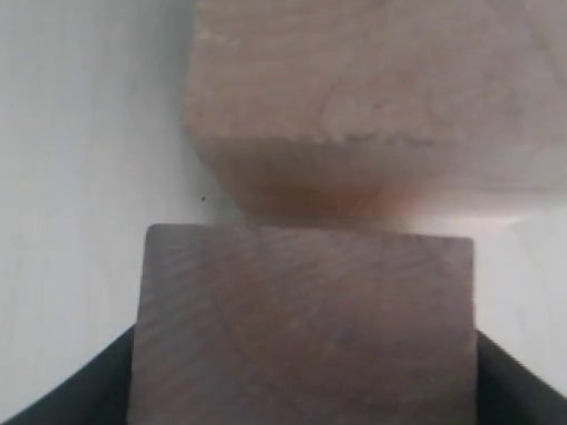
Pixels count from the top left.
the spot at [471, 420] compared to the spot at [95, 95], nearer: spot at [471, 420]
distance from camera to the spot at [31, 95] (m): 0.181
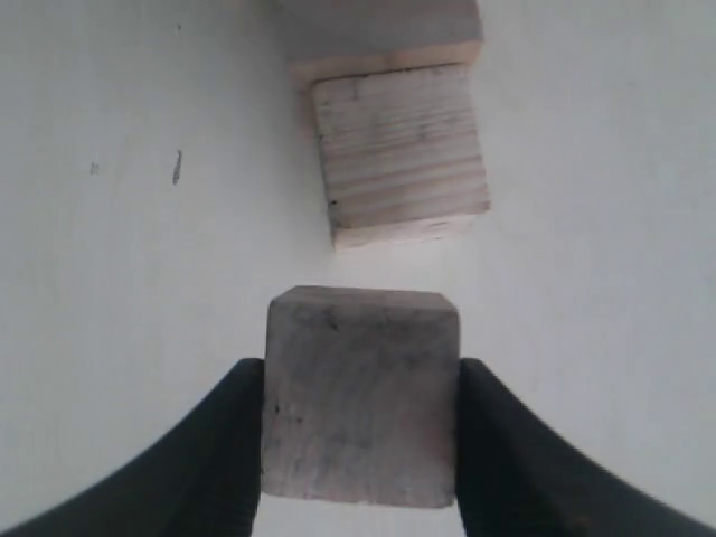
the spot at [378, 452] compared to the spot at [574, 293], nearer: spot at [378, 452]
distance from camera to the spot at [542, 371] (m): 0.221
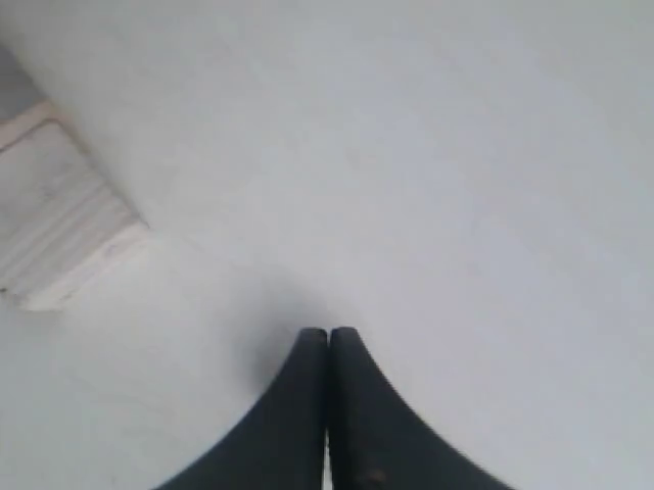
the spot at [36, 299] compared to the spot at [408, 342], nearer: spot at [36, 299]
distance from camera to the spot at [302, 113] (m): 0.260
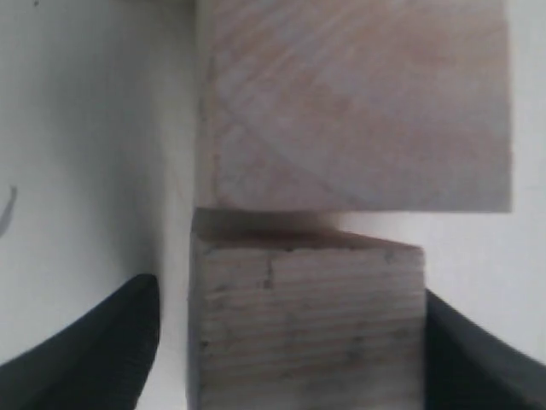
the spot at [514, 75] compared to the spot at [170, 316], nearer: spot at [170, 316]
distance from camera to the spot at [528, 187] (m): 0.173
